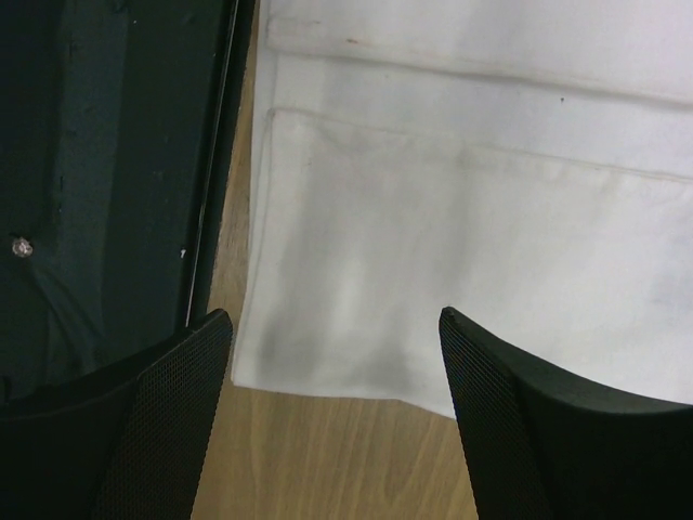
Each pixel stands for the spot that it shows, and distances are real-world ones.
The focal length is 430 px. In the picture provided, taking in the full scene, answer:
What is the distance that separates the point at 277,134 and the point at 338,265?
0.212ft

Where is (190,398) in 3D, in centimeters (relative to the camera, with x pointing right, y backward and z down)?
(-4.2, -11.1, 3.5)

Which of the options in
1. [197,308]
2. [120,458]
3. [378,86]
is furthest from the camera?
[197,308]

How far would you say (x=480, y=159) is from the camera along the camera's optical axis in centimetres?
18.6

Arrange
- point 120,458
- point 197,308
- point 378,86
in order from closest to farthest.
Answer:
point 120,458
point 378,86
point 197,308

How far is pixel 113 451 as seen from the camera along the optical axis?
76 millimetres

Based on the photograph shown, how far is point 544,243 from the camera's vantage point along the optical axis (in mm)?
191

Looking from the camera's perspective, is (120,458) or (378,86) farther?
(378,86)

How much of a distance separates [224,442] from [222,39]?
19.5 centimetres

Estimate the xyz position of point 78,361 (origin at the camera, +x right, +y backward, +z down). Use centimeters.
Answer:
(-13.8, -21.4, 5.0)

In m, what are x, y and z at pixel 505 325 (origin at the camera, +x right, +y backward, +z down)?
(0.074, -0.201, 0.030)

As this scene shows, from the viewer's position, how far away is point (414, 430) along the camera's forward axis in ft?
0.710

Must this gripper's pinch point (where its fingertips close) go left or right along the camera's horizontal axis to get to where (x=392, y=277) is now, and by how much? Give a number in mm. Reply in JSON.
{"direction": "right", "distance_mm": 26}

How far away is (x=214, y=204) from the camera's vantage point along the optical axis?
19.6cm

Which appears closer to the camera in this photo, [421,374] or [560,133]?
[560,133]

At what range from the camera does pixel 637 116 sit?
17.8 centimetres

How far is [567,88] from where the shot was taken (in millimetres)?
177

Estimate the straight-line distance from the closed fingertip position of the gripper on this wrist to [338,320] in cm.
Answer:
5.6

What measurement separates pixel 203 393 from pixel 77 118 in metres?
0.147

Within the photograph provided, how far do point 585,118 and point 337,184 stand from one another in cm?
11.0

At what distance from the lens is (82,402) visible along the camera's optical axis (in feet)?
0.236

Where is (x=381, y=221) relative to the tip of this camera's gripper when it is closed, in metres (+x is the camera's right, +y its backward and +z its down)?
(0.021, -0.044, -0.038)

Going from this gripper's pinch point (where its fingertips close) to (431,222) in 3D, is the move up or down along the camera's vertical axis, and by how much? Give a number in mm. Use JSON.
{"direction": "up", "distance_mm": 38}

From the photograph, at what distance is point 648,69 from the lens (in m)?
0.174

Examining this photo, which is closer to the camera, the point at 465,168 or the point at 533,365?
the point at 533,365
